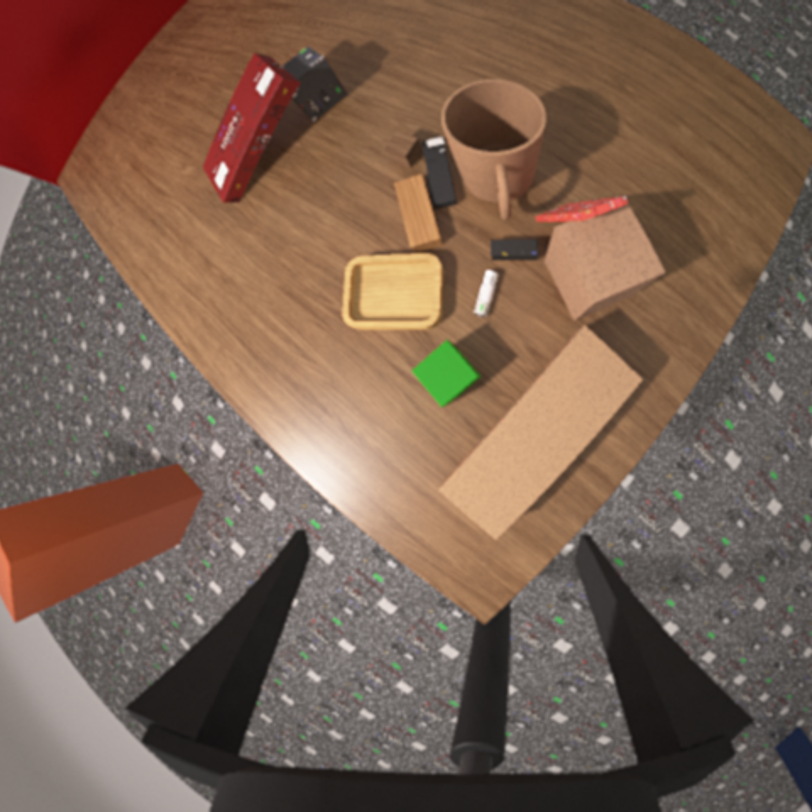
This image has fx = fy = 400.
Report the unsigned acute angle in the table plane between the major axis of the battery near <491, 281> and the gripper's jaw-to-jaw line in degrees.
74 deg

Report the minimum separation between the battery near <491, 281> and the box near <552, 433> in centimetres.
8 centimetres

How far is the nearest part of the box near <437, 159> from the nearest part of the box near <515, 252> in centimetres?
7 centimetres

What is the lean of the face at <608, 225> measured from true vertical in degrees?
90 deg

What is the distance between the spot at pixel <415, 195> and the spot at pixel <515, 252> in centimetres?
14 centimetres

